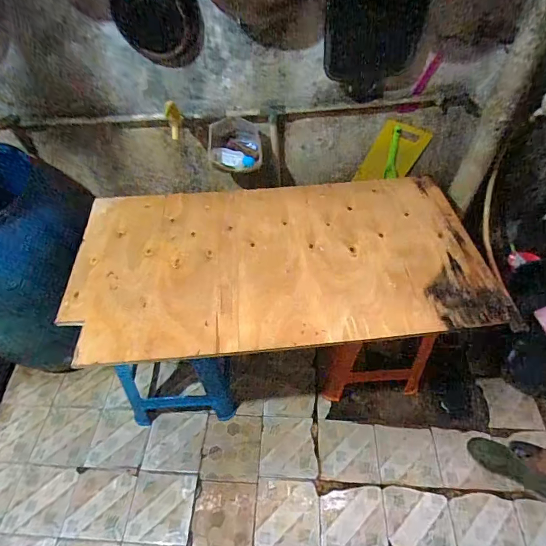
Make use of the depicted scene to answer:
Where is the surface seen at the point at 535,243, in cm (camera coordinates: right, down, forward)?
(113.5, -12.8, 166.8)

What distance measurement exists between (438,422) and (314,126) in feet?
3.740

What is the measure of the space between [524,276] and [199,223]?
4.802ft

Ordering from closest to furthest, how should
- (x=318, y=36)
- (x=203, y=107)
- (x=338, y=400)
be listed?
(x=318, y=36) < (x=203, y=107) < (x=338, y=400)

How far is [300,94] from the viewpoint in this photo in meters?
1.147

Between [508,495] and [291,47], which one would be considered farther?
[508,495]

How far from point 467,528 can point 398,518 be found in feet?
0.674

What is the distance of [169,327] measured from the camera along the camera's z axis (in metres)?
0.894

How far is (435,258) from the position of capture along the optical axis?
1.009 m

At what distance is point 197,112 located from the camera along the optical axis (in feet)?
3.764

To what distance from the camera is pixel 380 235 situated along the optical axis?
3.582 feet

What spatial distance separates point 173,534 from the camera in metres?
1.184

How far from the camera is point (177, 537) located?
1180mm

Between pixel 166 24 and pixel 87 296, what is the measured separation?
69.8 centimetres

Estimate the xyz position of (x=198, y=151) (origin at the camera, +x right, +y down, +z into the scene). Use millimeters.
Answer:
(-244, -397, 1258)

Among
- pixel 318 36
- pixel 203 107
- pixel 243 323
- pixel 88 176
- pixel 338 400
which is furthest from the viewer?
pixel 338 400

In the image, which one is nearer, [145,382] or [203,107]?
[203,107]

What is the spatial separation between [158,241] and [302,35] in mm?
654

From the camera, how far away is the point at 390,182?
1.223 metres

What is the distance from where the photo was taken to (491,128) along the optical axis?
1228mm

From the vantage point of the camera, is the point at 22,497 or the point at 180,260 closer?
the point at 180,260

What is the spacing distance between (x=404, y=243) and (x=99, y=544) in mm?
1267

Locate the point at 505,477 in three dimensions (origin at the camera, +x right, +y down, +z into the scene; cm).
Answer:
(75.7, 66.5, 125.6)
